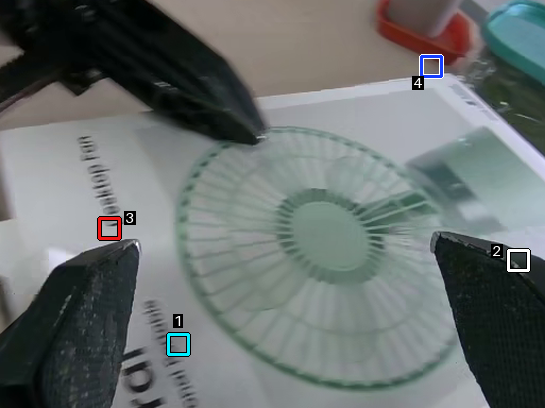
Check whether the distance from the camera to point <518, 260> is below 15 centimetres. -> yes
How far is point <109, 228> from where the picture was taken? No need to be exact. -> 13 centimetres
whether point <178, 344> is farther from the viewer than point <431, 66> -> no
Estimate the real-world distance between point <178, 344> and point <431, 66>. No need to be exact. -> 43 centimetres
